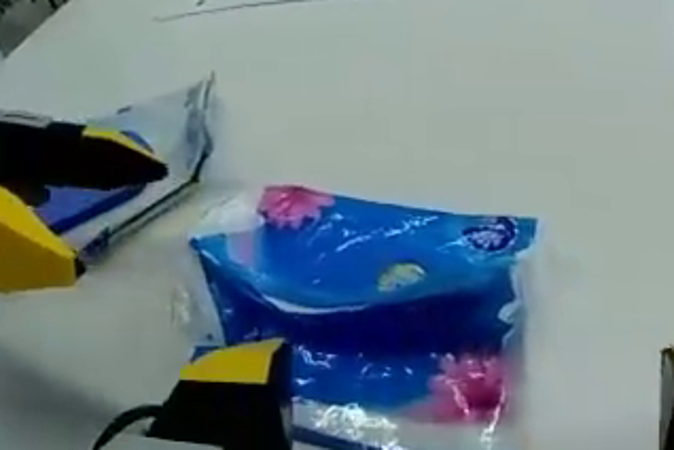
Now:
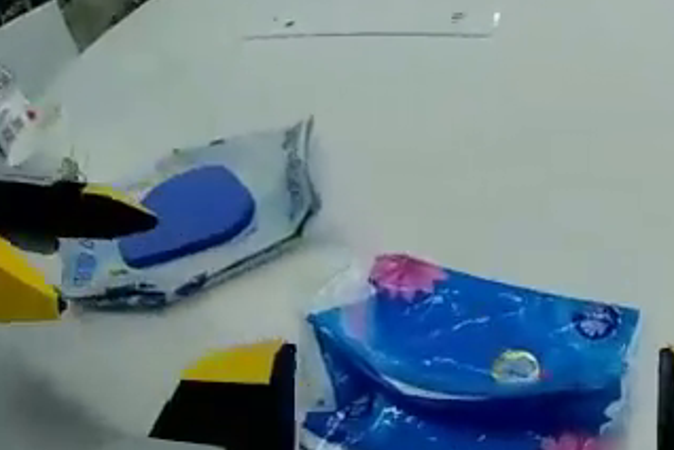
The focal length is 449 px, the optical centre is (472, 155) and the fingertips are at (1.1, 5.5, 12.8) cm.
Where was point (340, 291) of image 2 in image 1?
[226, 220]
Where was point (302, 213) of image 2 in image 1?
[197, 157]
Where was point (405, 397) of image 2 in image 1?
[288, 317]
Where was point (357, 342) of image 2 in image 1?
[241, 267]
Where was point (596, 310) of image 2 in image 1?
[490, 222]
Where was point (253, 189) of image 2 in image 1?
[155, 146]
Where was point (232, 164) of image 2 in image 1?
[137, 127]
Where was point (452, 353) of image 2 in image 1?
[338, 270]
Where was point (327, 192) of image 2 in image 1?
[224, 139]
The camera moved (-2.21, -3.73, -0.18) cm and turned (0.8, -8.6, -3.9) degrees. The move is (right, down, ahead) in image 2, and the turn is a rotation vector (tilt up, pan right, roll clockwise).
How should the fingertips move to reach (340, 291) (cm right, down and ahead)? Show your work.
In image 1: (226, 220)
Lens distortion: large, but it mostly cancels out here
Corrected for the turn = (226, 220) rotated by (-0.8, 8.6, 3.9) degrees = (303, 208)
Parallax in y = 208 − 291 = -83 px
Pixels from centre = 208 − 155 = 53 px
Depth = (focal length × move down − pixels from centre × move ahead) ÷ parallax = (449 × (-3.73) − 53 × (-0.18)) ÷ (-83) = (-1674.77 − (-9.54)) ÷ (-83) = -1665.23 ÷ (-83) = 20.1 cm
Right of the camera ≈ -6.3 cm
Down from the camera ≈ 6.5 cm
Offset = (right, down, depth) − fingertips = (-6.3, 6.5, 20.1) − (1.1, 5.5, 12.8) = (-7.4, 1.0, 7.3) cm
Is that point where the fingertips would close? no
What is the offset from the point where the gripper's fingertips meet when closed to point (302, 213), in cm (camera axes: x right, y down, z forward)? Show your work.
In image 1: (197, 157)
Lens distortion: too large to triangulate
Depth ≈ 23.5 cm
Right of the camera ≈ -9.5 cm
Down from the camera ≈ 3.2 cm
Offset = (right, down, depth) − fingertips = (-9.5, 3.2, 23.5) − (1.1, 5.5, 12.8) = (-10.6, -2.3, 10.7) cm
Is that point where the fingertips would close? no
